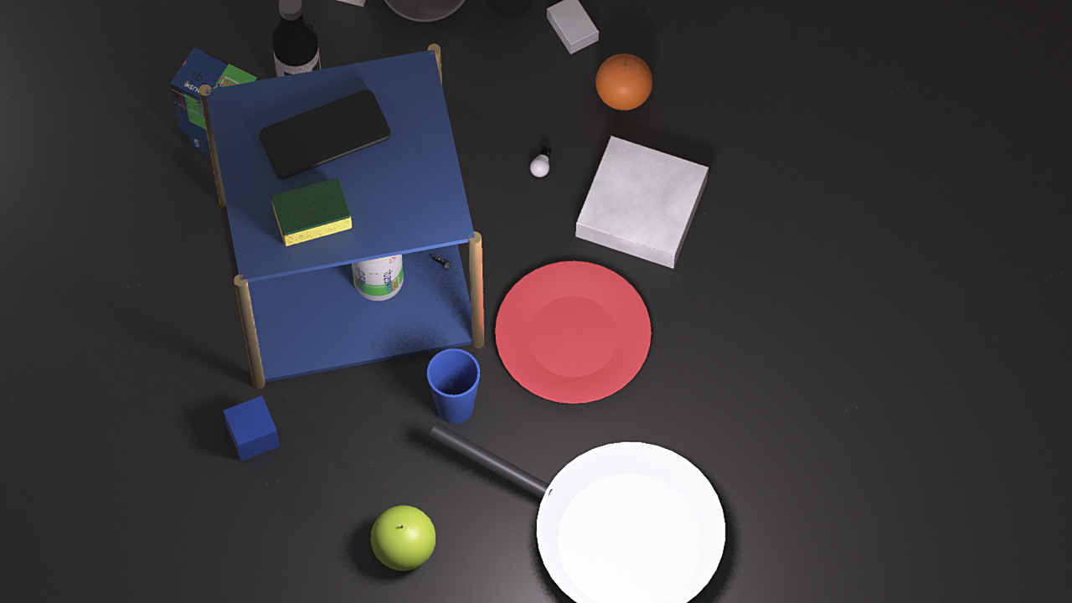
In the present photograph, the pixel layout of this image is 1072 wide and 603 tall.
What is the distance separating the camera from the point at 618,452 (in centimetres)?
443.6

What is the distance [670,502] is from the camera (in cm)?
444.1

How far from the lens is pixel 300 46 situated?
454.4 cm

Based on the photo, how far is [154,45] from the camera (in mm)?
4721

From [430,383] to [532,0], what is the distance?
2.078ft

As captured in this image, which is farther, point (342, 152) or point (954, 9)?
point (954, 9)

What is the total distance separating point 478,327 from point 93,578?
59.1 centimetres

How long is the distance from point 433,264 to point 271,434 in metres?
0.33

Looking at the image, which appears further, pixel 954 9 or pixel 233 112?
pixel 954 9

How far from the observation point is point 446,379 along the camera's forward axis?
447.2cm

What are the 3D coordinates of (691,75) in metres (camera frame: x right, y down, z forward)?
(0.212, -0.308, 4.704)

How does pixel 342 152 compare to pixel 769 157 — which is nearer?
pixel 342 152

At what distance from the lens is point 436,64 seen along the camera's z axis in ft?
14.25

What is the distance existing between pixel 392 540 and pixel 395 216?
0.42 m

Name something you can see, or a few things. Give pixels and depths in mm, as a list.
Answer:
- pan [619,521]: 4430 mm
- box [641,202]: 4576 mm

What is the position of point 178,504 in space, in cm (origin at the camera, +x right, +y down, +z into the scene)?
(-46.1, 26.2, 444.2)

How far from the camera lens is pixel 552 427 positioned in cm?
448.8

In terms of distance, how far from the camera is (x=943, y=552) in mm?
4418
